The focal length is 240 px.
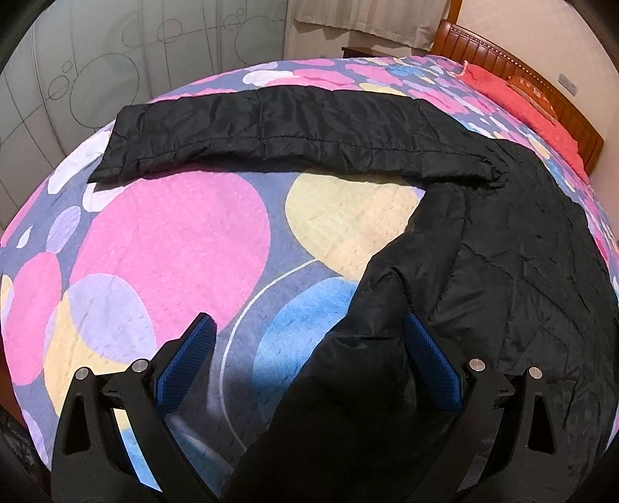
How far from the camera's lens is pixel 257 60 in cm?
159.2

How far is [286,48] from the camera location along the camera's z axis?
169.1cm

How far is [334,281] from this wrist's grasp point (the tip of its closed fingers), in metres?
0.02

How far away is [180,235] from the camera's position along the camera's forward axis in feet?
0.45

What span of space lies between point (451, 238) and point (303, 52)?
7.874 ft

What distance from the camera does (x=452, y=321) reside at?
3.98 inches

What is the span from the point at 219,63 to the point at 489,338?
2.14m

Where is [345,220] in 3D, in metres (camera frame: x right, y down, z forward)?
(0.023, -0.021, 0.159)

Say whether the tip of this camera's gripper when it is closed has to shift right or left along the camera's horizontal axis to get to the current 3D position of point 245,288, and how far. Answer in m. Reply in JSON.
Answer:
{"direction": "left", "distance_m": 0.035}

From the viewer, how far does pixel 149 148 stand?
154 millimetres

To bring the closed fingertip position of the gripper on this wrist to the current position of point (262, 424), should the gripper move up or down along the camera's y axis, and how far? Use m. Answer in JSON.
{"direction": "down", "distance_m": 0.047}

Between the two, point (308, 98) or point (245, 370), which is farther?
point (308, 98)

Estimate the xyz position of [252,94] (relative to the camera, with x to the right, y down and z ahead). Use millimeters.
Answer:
(-62, -167, 209)

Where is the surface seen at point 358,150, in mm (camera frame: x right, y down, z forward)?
(38, -81, 177)

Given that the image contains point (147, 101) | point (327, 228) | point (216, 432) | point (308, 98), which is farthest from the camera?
point (147, 101)

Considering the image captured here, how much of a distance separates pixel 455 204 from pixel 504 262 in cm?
5.5

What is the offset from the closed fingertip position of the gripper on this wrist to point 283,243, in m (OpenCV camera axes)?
(-0.016, -0.039, 0.013)

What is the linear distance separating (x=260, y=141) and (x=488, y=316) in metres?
0.19

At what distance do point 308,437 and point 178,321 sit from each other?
0.286 ft

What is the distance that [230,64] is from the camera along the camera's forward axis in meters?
1.42

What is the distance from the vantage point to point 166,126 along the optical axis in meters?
0.17

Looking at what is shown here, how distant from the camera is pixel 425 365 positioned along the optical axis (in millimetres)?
80

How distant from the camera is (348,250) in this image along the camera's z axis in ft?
0.48

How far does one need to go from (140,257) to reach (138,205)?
48 mm

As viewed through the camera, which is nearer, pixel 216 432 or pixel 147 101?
pixel 216 432

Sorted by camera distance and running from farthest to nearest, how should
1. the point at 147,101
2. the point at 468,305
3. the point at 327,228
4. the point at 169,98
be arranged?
the point at 147,101 → the point at 169,98 → the point at 327,228 → the point at 468,305

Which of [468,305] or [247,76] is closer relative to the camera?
[468,305]
